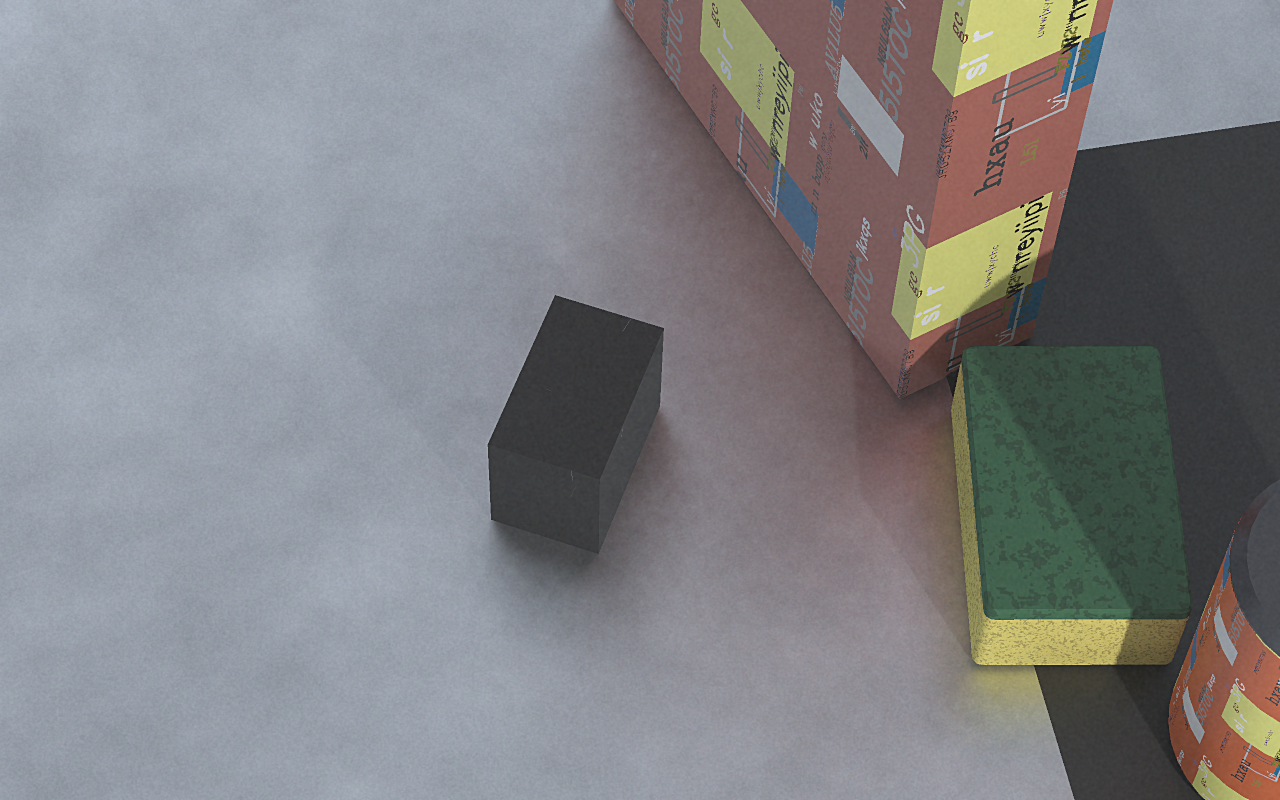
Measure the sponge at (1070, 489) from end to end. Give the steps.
Actual span ≈ 10.6 cm
Endpoints: (1058, 346), (1085, 664)
Span in the image = √((1085 − 1058)² + (664 − 346)²) = 319 px
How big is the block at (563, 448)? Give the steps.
Actual span ≈ 7.7 cm
Endpoints: (529, 531), (619, 315)
Span in the image = √((619 − 529)² + (531 − 315)²) = 234 px
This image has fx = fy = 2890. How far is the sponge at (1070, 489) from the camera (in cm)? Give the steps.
Depth = focal length × actual span ÷ span in the image = 2890 × 10.6 ÷ 319 = 96.0 cm
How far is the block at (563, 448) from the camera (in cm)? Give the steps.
Depth = focal length × actual span ÷ span in the image = 2890 × 7.7 ÷ 234 = 95.1 cm
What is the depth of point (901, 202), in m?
0.91
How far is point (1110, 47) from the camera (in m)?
1.07
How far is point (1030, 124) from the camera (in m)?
0.88
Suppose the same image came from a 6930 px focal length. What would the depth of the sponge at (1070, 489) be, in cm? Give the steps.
Depth = focal length × actual span ÷ span in the image = 6930 × 10.6 ÷ 319 = 230.3 cm
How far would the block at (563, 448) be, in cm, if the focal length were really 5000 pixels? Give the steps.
Depth = focal length × actual span ÷ span in the image = 5000 × 7.7 ÷ 234 = 164.5 cm
